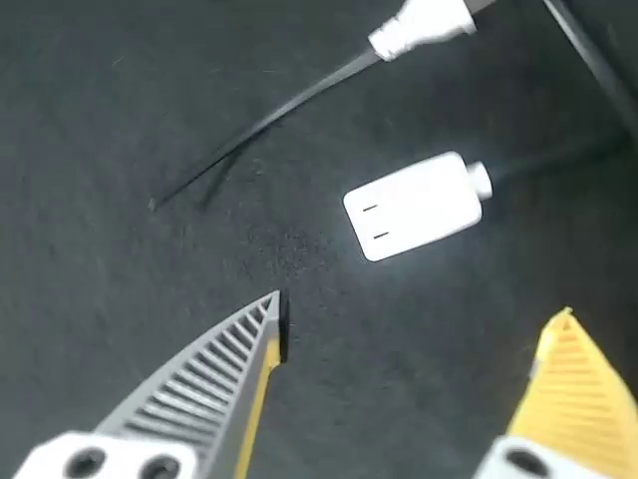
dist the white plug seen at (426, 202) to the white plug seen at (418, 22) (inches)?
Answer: 3.0
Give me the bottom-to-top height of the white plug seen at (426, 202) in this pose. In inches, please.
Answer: 0.9
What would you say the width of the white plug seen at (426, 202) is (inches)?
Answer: 1.2
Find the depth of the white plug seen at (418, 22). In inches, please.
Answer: 7.3
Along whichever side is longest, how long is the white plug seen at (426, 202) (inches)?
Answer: 2.2
